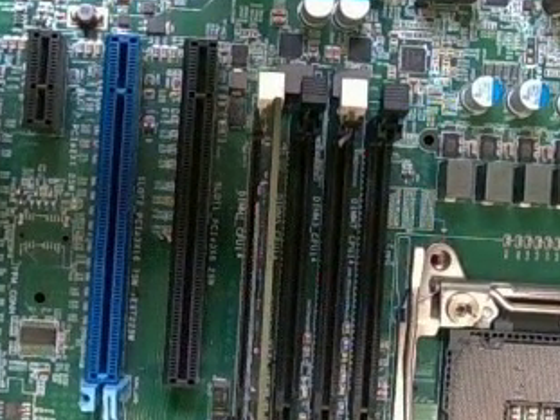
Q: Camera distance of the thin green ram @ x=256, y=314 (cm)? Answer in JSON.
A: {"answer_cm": 18.8}
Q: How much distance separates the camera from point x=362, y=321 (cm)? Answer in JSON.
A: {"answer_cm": 19.0}
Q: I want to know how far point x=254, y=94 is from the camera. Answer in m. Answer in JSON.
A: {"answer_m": 0.194}
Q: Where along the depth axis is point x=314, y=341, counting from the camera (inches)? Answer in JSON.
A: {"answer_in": 7.5}
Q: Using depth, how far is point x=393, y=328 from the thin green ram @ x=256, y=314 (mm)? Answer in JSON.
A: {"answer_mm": 37}
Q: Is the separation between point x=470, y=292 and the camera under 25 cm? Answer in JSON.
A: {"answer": true}
